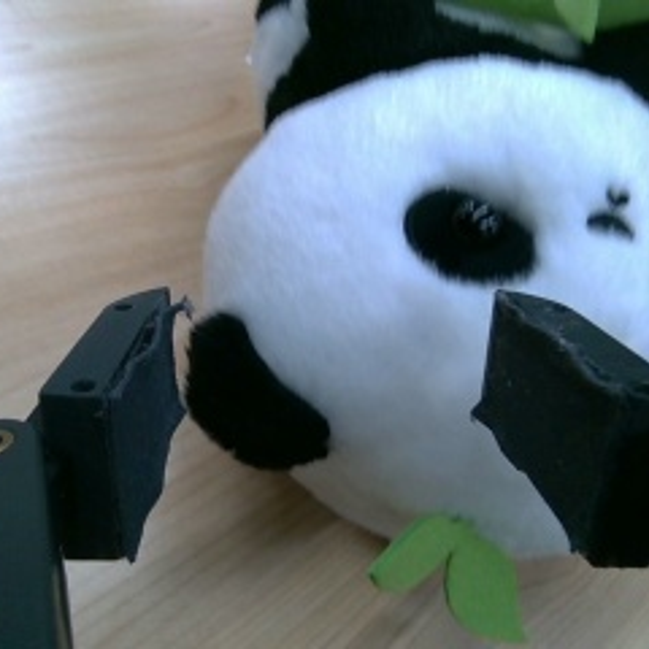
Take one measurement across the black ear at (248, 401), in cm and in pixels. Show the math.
True span: about 2.3 cm
Edge pixels: (209, 434), (278, 377)
Span in the image = sqrt((278 - 209)^2 + (434 - 377)^2) = 89 px
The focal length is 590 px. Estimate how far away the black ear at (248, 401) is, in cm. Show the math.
Depth = focal length * true span / span in the image = 590 * 2.3 / 89 = 15.2 cm
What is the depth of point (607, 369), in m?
0.075
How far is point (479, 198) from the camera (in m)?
0.143
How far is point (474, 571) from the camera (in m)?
0.151
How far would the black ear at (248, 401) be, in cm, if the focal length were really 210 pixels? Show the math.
Depth = focal length * true span / span in the image = 210 * 2.3 / 89 = 5.4 cm
